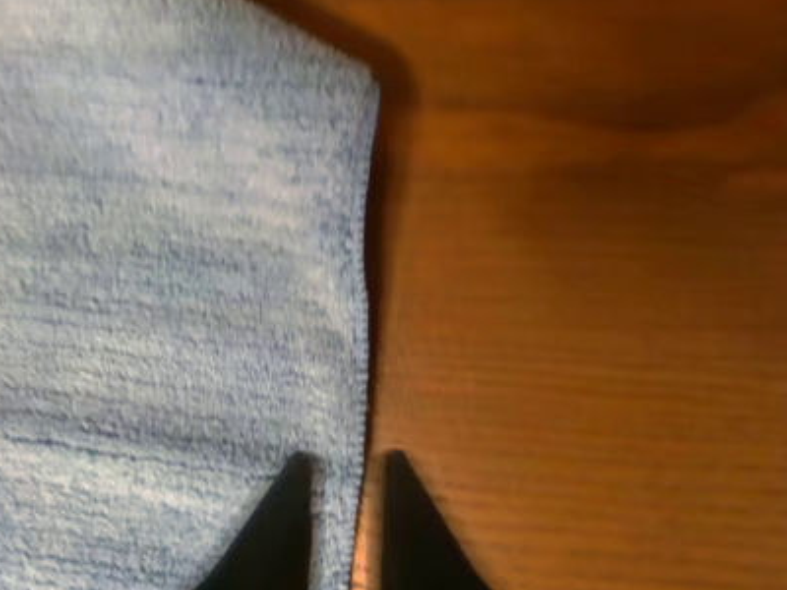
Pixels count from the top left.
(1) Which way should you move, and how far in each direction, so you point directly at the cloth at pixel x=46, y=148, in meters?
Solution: left 0.09m and up 0.02m
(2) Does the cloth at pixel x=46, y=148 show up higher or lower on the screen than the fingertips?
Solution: higher
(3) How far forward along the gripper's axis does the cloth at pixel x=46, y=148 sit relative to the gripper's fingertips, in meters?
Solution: around 0.11m
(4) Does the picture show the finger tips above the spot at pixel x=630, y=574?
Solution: yes
